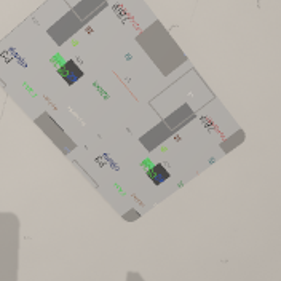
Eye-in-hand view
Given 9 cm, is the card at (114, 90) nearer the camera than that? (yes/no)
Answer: No.
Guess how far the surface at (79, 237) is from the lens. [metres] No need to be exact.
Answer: Around 0.22 m.
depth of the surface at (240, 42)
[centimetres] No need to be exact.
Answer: Roughly 21 cm from the viewpoint.
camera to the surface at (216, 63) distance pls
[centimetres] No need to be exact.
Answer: Somewhere near 21 cm.
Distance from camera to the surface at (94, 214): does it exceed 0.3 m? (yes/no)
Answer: No.
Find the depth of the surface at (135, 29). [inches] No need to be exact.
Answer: Estimated at 8 in.
